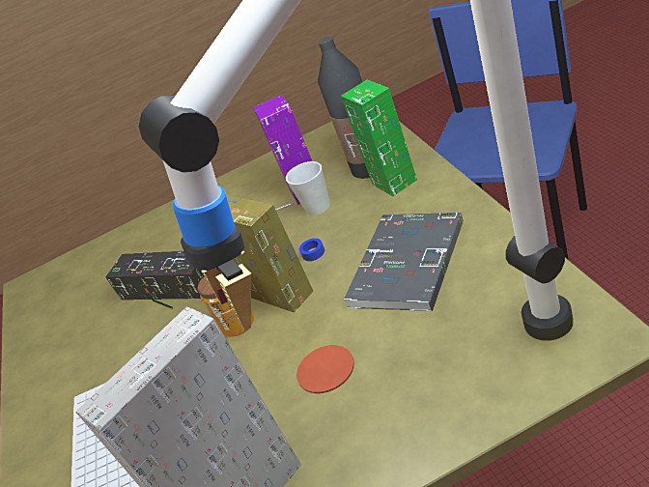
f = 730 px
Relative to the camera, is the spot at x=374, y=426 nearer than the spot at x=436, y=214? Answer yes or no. yes
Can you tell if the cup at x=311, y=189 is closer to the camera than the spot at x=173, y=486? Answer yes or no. no
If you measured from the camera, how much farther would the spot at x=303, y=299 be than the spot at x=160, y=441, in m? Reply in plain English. Just about 0.48 meters.
